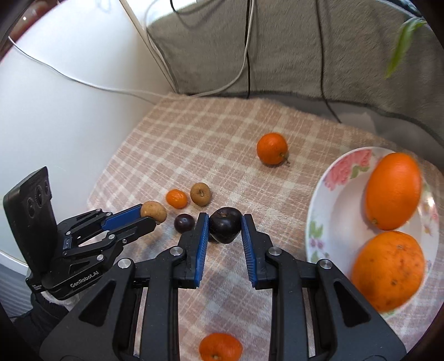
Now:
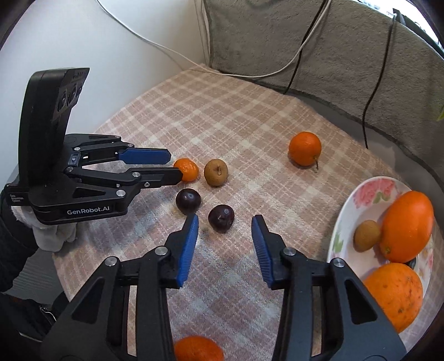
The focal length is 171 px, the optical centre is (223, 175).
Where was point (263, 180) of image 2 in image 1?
[242, 189]
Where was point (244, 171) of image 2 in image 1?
[224, 186]
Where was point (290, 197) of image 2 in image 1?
[268, 197]
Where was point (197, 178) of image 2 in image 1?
[188, 203]
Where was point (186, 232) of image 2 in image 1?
on the gripper
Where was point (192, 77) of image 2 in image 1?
[164, 110]
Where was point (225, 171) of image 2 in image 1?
[207, 191]
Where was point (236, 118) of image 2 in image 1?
[208, 138]
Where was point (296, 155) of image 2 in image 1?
[265, 158]
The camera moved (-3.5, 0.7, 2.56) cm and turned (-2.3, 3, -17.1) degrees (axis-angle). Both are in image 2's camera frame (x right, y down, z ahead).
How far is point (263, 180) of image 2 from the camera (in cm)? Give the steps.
Same point in image 1: (242, 189)
Lens distortion: small
Without the rotation = (242, 189) rotated by (2.3, -3, 17.1) degrees = (229, 186)
Shift in x = 229 - 263 = -34 px
Pixels from centre = 229 - 223 = 6 px
Depth = (focal length · move right - pixels from centre · move ahead) / shift = (171 · (-3.5) - 6 · 2.56) / (-34) = (-598.5 - 15.36) / (-34) = -613.86 / (-34) = 18.1 cm
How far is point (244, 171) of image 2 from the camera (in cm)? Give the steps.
Same point in image 1: (224, 186)
Lens distortion: small
Without the rotation = (224, 186) rotated by (2.3, -3, 17.1) degrees = (213, 178)
Shift in x = 213 - 244 = -31 px
Pixels from centre = 213 - 223 = -10 px
Depth = (focal length · move right - pixels from centre · move ahead) / shift = (171 · (-3.5) - (-10) · 2.56) / (-31) = (-598.5 - (-25.6)) / (-31) = -572.9 / (-31) = 18.5 cm
